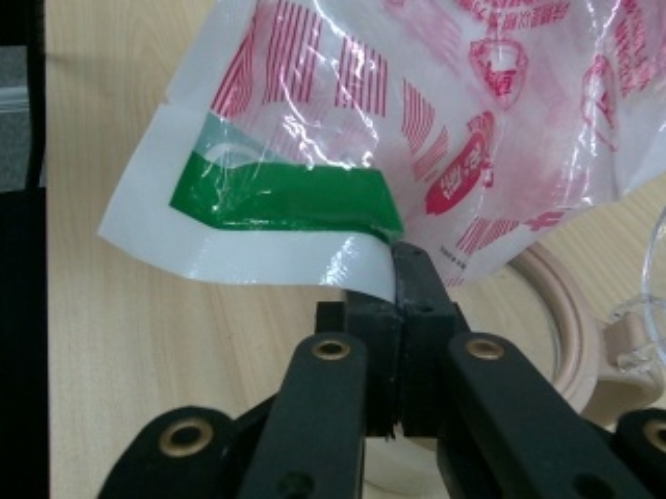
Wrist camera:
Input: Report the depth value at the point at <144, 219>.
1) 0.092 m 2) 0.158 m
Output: 1
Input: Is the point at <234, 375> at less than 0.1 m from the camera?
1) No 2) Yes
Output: 1
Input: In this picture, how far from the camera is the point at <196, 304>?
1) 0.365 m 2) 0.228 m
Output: 2
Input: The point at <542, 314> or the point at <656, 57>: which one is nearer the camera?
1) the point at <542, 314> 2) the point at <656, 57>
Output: 2
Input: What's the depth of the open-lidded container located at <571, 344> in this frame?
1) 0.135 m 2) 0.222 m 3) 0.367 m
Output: 1
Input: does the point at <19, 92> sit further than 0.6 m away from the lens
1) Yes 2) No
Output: 1
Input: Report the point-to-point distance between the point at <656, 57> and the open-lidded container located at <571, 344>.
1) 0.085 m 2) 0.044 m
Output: 1
